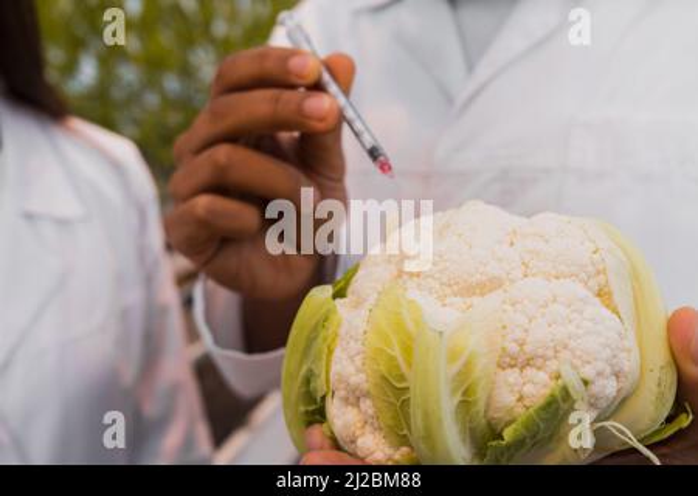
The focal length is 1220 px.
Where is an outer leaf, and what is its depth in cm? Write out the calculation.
Location: (650, 355)
Opposite edges: (632, 244), (644, 436)
Size in pixels = √((644 − 632)² + (436 − 244)²) = 192 px
True size ≈ 8.6 cm
Depth = focal length × true size / size in pixels = 1220 × 8.6 / 192 = 54.6 cm
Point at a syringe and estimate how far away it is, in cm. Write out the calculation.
Location: (338, 95)
Opposite edges: (283, 13), (391, 175)
Size in pixels = √((391 − 283)² + (175 − 13)²) = 195 px
True size ≈ 10.0 cm
Depth = focal length × true size / size in pixels = 1220 × 10.0 / 195 = 62.6 cm
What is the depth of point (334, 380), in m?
0.558
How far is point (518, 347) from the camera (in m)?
0.528
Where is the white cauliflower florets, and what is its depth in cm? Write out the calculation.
Location: (525, 316)
Opposite edges: (332, 360), (624, 270)
Size in pixels = √((624 − 332)² + (360 − 270)²) = 306 px
True size ≈ 13.7 cm
Depth = focal length × true size / size in pixels = 1220 × 13.7 / 306 = 54.6 cm
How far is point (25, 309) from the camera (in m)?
0.942
